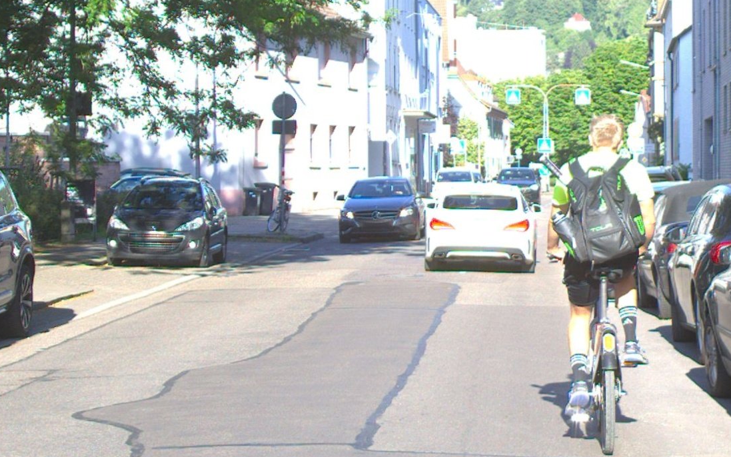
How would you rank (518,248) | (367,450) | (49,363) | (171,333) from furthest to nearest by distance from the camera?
(518,248), (171,333), (49,363), (367,450)

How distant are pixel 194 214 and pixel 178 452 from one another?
2660cm

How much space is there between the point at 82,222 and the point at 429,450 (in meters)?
33.6

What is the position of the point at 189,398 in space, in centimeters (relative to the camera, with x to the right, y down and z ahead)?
(-122, 118, 1593)

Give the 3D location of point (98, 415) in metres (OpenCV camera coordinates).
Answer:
(-1.75, 1.22, 15.03)

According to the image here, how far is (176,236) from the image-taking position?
126 ft

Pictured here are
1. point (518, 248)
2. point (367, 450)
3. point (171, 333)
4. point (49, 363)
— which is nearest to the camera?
point (367, 450)

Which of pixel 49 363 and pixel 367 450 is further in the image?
pixel 49 363

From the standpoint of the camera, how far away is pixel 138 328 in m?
24.1

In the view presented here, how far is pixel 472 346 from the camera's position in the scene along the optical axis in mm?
20360

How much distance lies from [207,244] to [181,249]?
0.55 meters

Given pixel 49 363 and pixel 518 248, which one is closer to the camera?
pixel 49 363

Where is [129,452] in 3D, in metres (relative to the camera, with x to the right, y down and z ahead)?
(-1.32, 1.25, 12.84)

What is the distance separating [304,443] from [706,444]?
2.38 meters

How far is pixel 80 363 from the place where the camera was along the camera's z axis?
19604 mm

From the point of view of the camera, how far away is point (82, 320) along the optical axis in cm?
2605

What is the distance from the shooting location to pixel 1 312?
21306 mm

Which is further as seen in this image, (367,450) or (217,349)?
(217,349)

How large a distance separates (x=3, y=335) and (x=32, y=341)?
88 cm

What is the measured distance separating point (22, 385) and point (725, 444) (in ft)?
21.2

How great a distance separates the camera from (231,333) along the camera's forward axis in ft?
74.4

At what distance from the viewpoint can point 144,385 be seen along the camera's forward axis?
17341 millimetres

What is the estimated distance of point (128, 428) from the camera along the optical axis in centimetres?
1411
